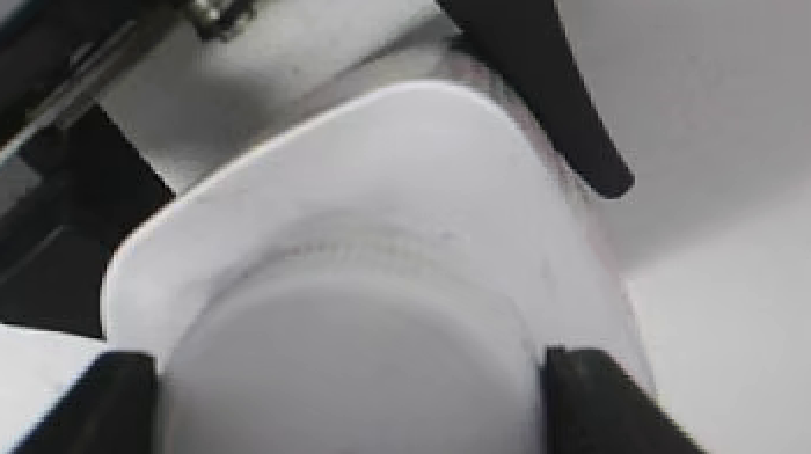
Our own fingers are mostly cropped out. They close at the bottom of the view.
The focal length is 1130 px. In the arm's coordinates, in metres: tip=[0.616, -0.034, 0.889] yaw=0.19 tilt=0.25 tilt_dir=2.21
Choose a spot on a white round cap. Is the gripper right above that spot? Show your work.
White round cap: pixel (351, 443)
Going straight down, the gripper lands at: (353, 437)
Error right in the image ≈ 0.001 m
Error up in the image ≈ 0.006 m
Image right, in the arm's axes = (cos(yaw), sin(yaw)) = (cos(0.19), sin(0.19)) = (0.982, 0.189)
Image up, in the arm's axes = (-sin(yaw), cos(yaw)) = (-0.189, 0.982)
Move = error right * image right + error up * image up = 0.001 * (0.982, 0.189) + 0.006 * (-0.189, 0.982) = (0.000, 0.006) m
Target = tip + move = (0.616, -0.034) + (0.000, 0.006) = (0.616, -0.028) m
Distance to move = sqrt(0.000^2 + 0.006^2) = 0.006 m
Lined up (within 0.02 m)? 0.006 < 0.02, so yes
